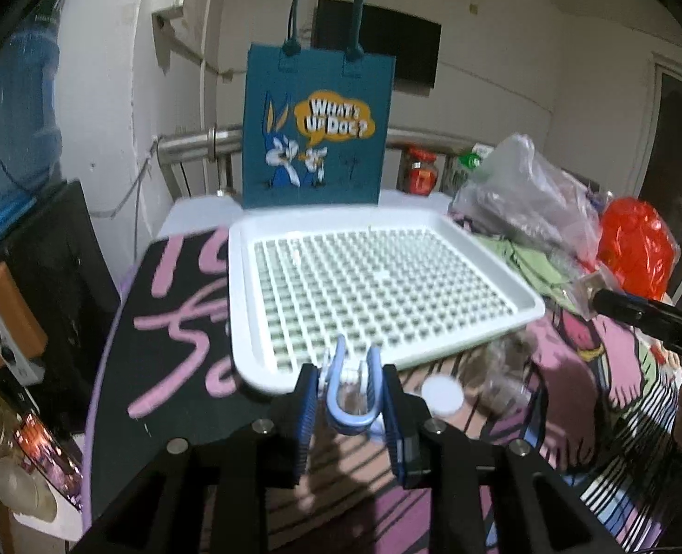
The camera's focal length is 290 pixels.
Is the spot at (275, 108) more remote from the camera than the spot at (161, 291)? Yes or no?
yes
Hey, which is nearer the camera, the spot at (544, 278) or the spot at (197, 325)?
the spot at (197, 325)
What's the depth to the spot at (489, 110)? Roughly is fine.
around 1665 millimetres
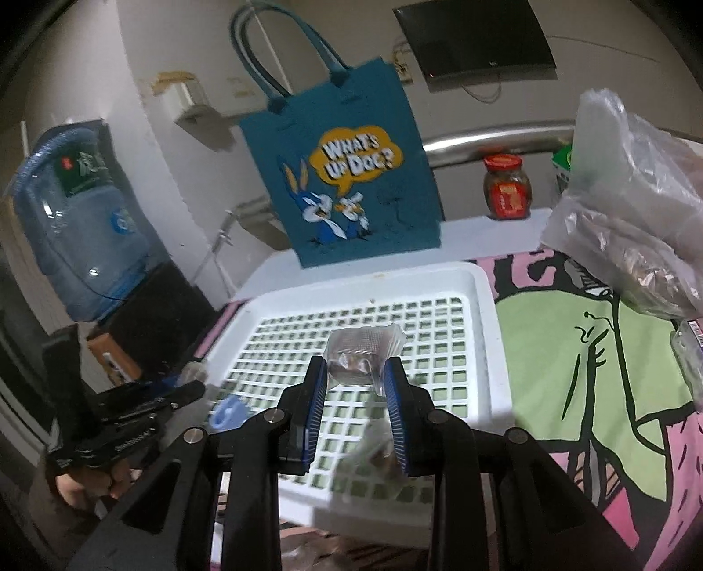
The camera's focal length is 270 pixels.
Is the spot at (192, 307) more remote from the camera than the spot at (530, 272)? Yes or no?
yes
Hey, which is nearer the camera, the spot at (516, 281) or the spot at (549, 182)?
the spot at (516, 281)
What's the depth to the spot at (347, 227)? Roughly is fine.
around 432 millimetres
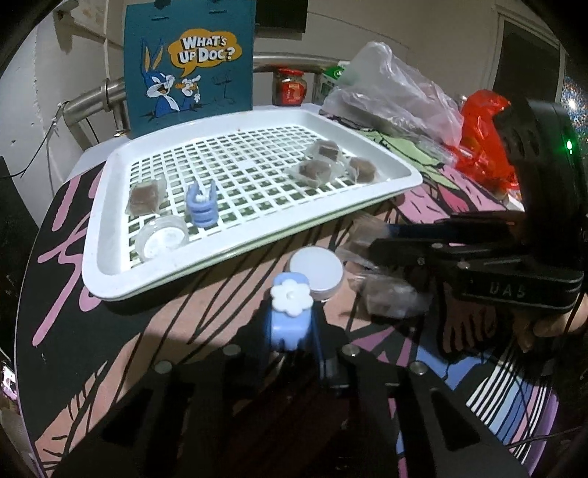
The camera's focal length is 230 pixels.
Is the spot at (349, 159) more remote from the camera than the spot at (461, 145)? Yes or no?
no
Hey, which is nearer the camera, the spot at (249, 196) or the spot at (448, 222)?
the spot at (448, 222)
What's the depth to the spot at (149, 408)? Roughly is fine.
around 44 millimetres
